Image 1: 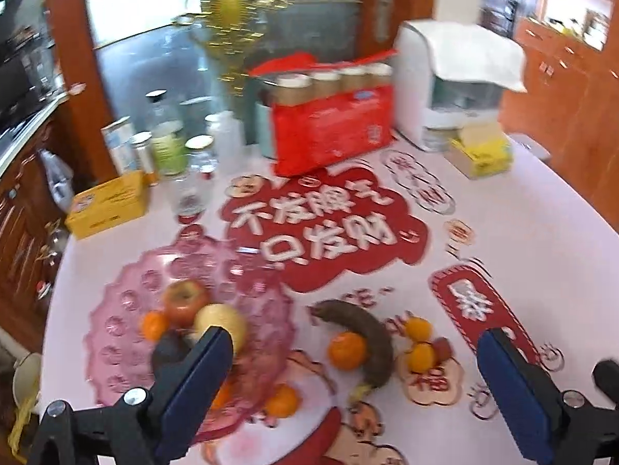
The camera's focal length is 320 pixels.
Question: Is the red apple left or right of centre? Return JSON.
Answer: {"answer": "left"}

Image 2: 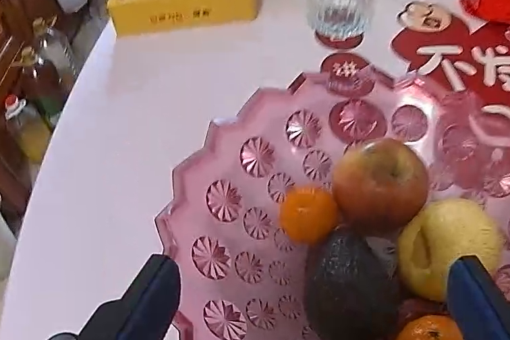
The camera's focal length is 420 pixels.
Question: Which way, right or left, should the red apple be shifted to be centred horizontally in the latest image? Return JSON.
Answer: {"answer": "left"}

